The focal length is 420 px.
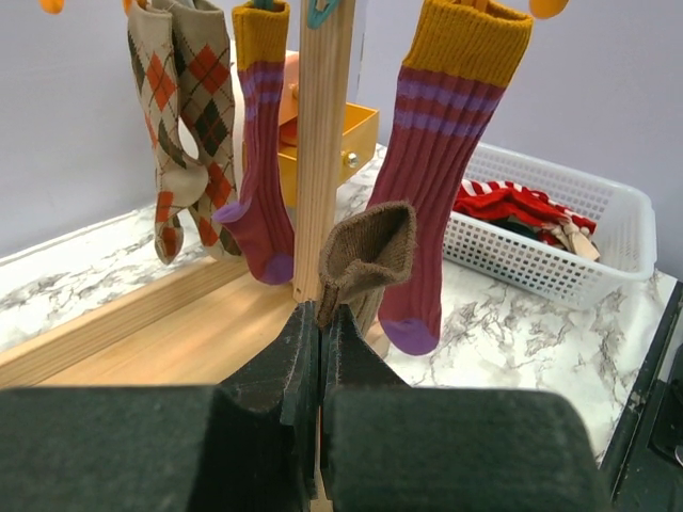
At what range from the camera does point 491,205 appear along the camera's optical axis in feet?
2.184

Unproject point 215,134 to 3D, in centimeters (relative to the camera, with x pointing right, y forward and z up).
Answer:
(-12.8, 40.9, 12.4)

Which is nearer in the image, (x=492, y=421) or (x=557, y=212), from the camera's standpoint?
(x=492, y=421)

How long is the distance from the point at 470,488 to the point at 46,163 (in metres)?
0.694

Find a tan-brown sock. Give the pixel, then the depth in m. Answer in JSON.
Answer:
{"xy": [368, 250], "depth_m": 0.148}

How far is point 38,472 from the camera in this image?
31mm

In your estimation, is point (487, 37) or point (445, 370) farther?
point (445, 370)

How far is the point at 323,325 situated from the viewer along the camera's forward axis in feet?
0.414

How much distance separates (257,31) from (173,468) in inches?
12.88

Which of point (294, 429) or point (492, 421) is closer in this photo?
point (492, 421)

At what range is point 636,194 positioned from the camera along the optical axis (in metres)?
0.638

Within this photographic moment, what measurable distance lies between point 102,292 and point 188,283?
12.8 centimetres

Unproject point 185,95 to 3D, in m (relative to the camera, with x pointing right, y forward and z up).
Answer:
(-0.146, 0.379, 0.151)

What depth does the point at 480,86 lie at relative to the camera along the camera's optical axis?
0.227 meters

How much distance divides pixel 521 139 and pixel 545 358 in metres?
0.442

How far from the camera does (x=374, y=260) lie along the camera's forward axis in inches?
5.96

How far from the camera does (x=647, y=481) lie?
41.3 cm

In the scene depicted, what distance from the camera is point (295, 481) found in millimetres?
71
